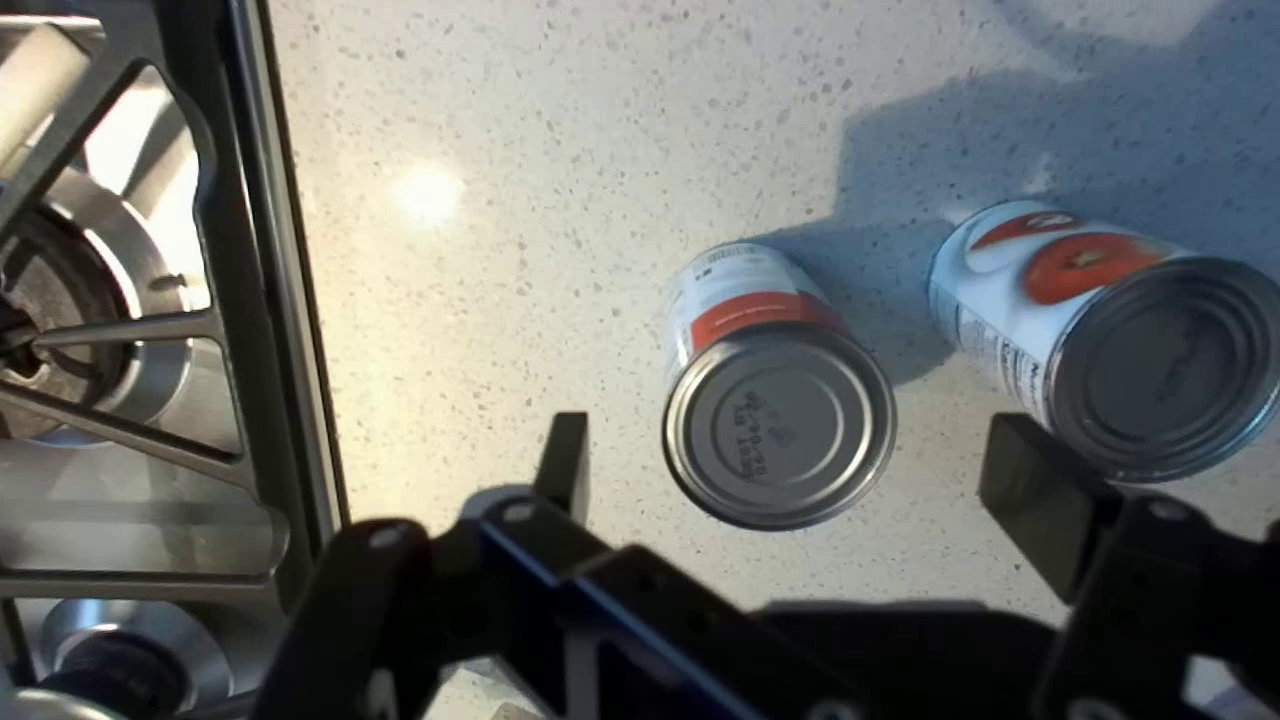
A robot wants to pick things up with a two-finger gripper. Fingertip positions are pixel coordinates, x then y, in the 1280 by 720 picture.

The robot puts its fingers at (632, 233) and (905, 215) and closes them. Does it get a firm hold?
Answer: No

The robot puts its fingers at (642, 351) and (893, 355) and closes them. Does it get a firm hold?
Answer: Yes

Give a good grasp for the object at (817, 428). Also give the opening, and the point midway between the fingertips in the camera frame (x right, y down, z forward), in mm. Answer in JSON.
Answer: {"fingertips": [[646, 431], [889, 350]], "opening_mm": 90, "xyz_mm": [43, 10, 261]}

